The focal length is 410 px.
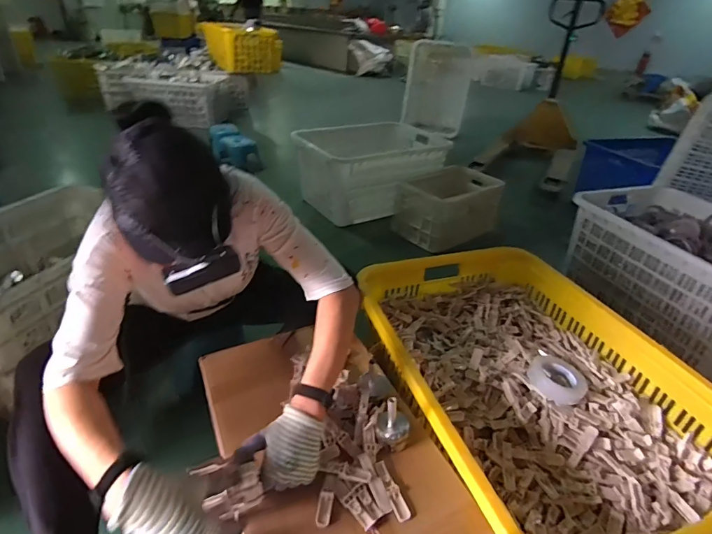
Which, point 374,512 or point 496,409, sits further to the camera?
point 496,409

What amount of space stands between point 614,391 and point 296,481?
80.7 centimetres

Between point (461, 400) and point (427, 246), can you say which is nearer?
point (461, 400)

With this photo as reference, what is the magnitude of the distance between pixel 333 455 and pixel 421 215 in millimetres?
1616

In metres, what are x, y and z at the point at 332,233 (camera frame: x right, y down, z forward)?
(-0.140, -0.199, 2.457)

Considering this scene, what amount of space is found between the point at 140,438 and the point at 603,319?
4.417ft

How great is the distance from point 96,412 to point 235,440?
23.9cm

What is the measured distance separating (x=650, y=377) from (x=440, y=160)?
1959 millimetres

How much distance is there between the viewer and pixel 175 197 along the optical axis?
573 mm

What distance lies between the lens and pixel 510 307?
1268 mm

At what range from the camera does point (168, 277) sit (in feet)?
1.832

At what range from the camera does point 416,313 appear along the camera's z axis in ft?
3.996

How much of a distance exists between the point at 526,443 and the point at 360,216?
63.17 inches

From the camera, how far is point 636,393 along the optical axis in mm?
1001

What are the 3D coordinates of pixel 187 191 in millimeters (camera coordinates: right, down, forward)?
(-239, -107, 584)

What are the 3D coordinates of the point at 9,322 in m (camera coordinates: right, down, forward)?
(-0.875, 0.140, 1.038)

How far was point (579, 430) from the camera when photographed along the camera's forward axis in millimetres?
897

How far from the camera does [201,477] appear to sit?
0.550 meters

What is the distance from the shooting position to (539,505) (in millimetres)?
796

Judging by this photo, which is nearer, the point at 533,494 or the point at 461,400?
the point at 533,494

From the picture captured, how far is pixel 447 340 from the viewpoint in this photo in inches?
45.71

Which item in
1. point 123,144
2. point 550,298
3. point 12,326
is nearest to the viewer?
point 123,144

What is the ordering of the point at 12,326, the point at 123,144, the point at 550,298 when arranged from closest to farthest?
1. the point at 123,144
2. the point at 12,326
3. the point at 550,298
